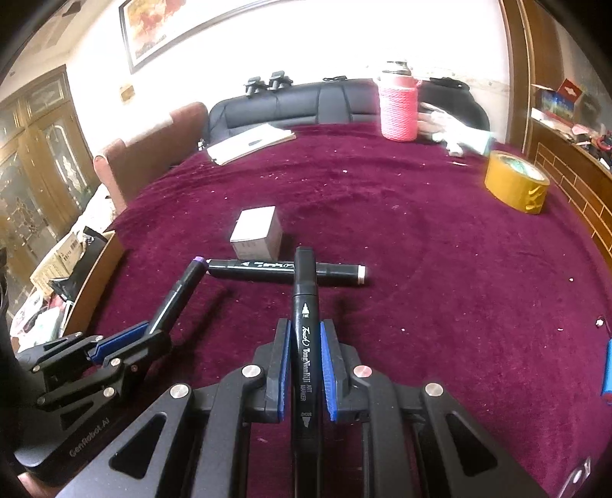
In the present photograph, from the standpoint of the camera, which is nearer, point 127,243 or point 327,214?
point 327,214

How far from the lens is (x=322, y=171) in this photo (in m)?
0.33

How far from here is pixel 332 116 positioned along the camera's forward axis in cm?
115.6

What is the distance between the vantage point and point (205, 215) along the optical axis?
30.4cm

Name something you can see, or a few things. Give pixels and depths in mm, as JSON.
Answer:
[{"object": "pink bottle", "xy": [397, 107], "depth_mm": 352}, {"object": "white notebook", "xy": [251, 143], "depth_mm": 496}]

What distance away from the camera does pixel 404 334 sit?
14.4 centimetres

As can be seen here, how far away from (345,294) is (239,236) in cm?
10.1

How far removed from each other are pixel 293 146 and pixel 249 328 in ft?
1.32

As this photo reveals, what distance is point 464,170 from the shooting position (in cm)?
29.2

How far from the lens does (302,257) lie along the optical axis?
141 mm

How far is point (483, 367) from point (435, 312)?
0.06 metres

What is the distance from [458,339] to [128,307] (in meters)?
0.31

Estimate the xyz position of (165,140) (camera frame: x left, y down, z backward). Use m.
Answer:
(0.902, -0.817, -1.197)

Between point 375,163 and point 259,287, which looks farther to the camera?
point 375,163

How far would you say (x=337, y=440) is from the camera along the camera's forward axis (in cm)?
10.4

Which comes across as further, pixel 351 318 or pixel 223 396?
pixel 351 318

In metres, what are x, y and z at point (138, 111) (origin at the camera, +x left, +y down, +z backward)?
(1.641, -1.532, -1.535)

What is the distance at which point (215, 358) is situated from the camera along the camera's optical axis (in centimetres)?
15.4
